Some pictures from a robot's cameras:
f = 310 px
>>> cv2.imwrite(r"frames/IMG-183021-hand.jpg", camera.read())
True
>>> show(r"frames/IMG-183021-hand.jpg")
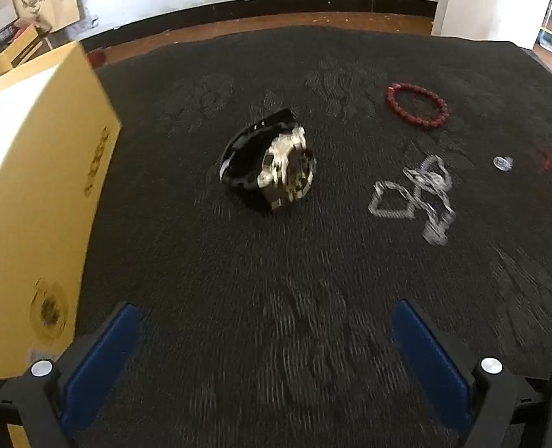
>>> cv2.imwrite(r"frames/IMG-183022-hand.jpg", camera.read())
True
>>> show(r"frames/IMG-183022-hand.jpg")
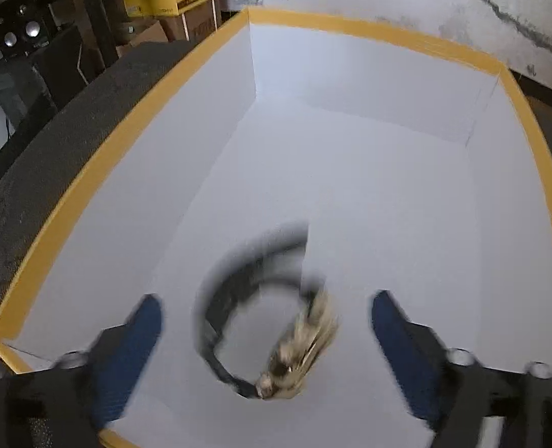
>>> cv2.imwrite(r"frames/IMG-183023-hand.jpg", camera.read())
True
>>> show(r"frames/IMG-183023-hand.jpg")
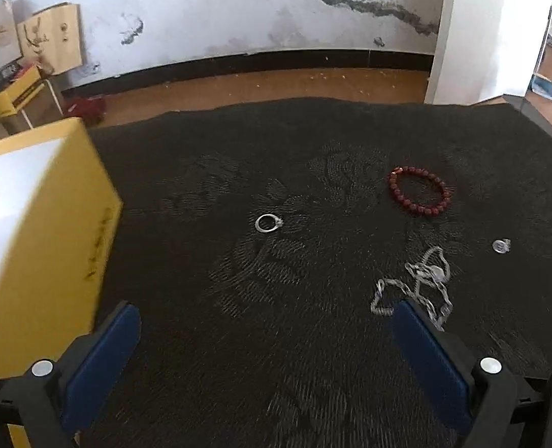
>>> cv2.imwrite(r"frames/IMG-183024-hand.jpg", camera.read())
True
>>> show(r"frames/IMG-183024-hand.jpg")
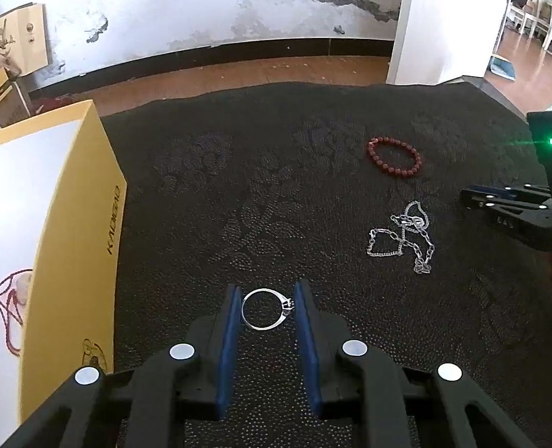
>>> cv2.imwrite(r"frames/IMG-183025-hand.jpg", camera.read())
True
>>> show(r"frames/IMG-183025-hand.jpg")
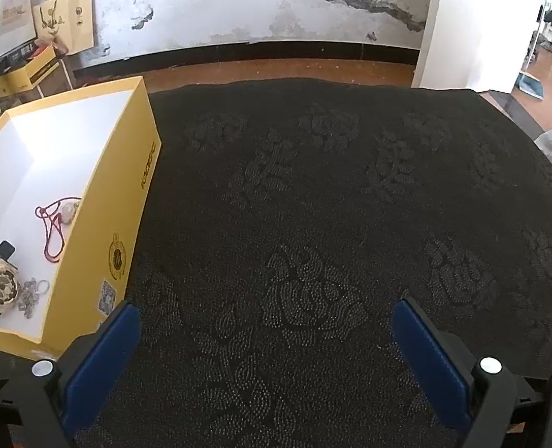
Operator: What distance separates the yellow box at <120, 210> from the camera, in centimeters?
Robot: 26.5
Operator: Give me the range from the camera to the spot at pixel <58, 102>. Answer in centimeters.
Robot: 31.2
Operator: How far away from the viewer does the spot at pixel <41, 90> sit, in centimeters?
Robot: 99.5
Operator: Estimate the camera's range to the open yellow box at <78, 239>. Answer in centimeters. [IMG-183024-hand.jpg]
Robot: 17.8
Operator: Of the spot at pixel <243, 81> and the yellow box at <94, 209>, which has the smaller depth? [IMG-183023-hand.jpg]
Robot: yellow box at <94, 209>
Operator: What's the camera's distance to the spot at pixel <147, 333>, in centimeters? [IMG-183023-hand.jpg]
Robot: 21.1
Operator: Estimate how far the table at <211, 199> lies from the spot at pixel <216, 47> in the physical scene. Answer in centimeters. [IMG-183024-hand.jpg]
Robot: 137.1
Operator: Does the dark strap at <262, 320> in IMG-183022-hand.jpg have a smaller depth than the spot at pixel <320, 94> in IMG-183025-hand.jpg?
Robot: yes
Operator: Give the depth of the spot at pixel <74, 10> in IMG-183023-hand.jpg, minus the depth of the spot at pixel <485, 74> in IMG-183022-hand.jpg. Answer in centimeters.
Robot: 75.4
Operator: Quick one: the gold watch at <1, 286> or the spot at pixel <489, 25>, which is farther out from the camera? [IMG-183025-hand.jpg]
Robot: spot at pixel <489, 25>
